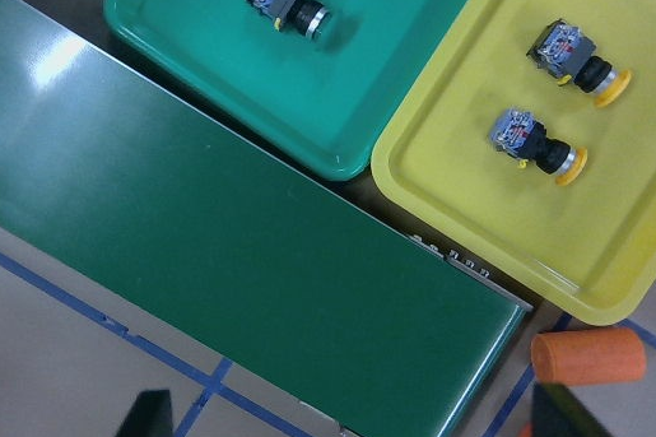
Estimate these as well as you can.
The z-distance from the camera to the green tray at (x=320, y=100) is 511 millimeters.
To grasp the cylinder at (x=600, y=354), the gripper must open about 44 millimeters.
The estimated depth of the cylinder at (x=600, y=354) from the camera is 500 millimeters.
